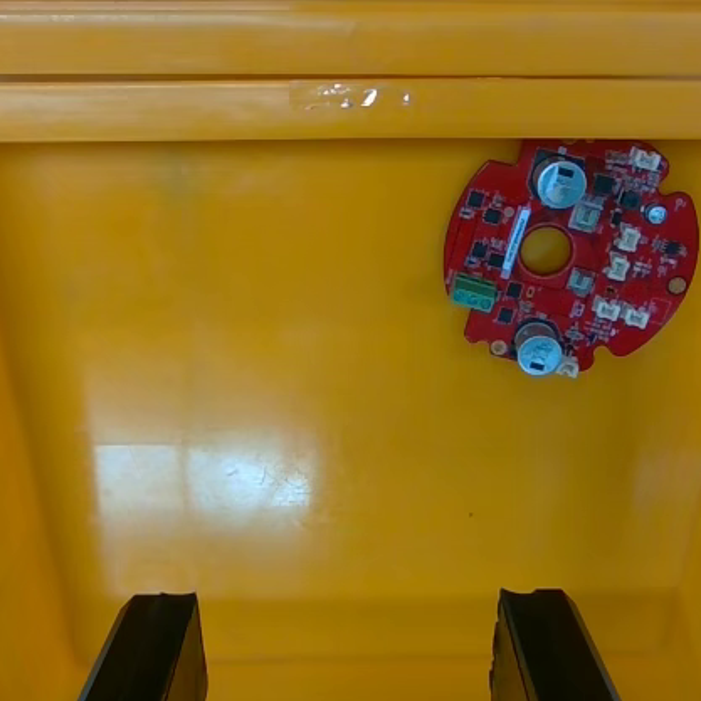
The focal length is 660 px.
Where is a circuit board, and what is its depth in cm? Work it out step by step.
Position in the image: (569, 256)
Endpoints: (444, 258), (696, 258)
Size in the image = 696 − 444 = 252 px
Real size ≈ 9.2 cm
Distance from the camera = focal length × real size ÷ size in the image = 660 × 9.2 ÷ 252 = 24.1 cm
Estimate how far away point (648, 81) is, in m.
0.169
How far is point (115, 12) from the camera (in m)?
0.171
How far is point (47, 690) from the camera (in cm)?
31.3
